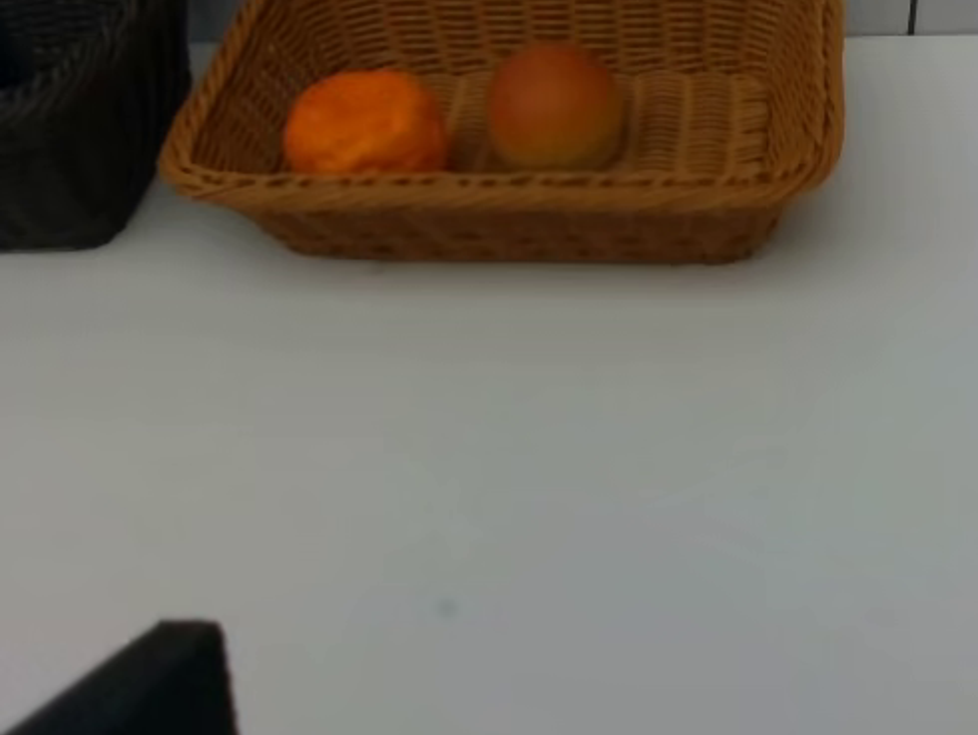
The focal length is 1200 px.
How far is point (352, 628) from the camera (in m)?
0.44
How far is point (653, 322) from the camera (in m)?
0.53
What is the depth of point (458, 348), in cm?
53.2
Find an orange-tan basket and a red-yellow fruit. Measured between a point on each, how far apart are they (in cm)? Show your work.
Orange-tan basket: pixel (501, 234), depth ≈ 53.6 cm
Red-yellow fruit: pixel (555, 104), depth ≈ 55.5 cm
Difference across the image ≈ 6.6 cm
Depth difference = 55.5 - 53.6 = 1.9 cm
Straight-line distance = sqrt(difference across the image^2 + depth difference^2) = sqrt(6.6^2 + 1.9^2) = 6.9 cm
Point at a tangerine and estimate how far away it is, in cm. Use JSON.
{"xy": [364, 124], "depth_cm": 53.2}
